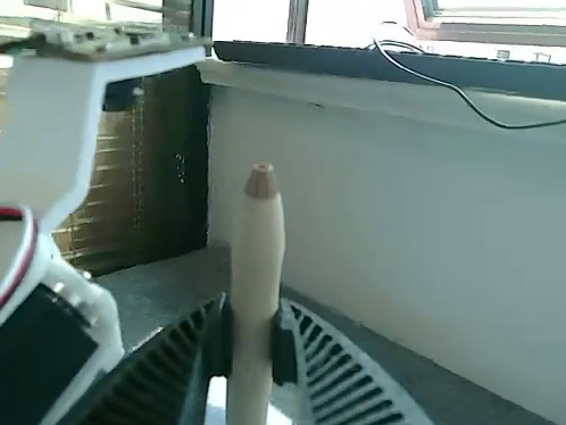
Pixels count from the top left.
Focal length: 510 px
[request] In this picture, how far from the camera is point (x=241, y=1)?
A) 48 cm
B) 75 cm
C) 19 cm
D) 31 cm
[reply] B) 75 cm
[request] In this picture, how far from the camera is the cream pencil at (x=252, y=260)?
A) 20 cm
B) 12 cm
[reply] B) 12 cm
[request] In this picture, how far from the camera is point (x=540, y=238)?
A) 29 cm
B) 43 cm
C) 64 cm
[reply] B) 43 cm
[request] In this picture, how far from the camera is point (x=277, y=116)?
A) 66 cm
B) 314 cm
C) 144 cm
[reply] A) 66 cm
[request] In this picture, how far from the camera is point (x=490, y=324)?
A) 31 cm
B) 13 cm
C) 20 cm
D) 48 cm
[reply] D) 48 cm
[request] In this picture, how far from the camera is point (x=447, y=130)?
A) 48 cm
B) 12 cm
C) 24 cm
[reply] A) 48 cm
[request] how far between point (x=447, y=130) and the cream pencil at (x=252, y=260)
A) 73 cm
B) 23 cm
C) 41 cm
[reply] C) 41 cm
